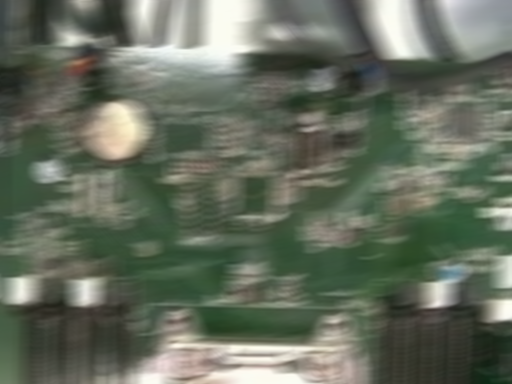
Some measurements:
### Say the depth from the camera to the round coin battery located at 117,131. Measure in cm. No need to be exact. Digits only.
19

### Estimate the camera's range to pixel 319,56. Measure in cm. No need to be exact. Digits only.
20

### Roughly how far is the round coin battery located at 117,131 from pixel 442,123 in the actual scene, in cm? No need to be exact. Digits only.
12

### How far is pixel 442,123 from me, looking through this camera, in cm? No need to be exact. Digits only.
21

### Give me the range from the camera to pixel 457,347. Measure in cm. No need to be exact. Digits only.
20

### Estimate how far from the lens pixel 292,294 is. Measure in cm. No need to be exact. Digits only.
20

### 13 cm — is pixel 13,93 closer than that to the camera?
No

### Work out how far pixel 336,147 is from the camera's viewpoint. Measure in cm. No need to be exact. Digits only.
20

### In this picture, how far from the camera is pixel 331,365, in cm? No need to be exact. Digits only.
19

